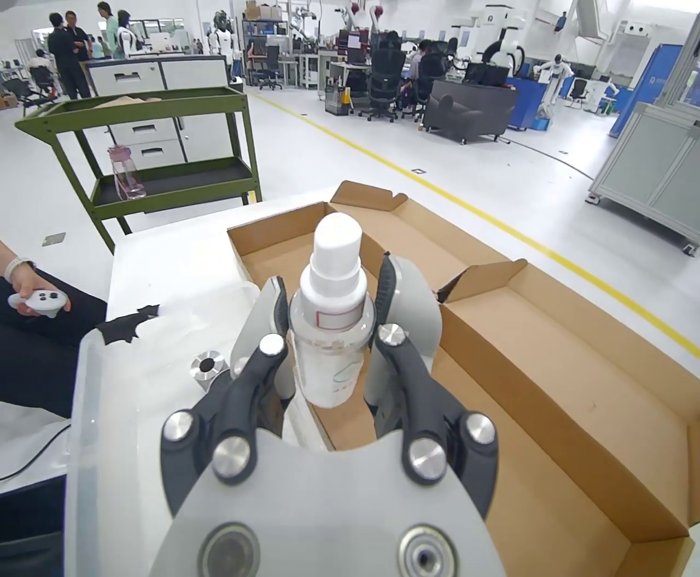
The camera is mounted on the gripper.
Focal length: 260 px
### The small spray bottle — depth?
The depth is 4.0 inches.

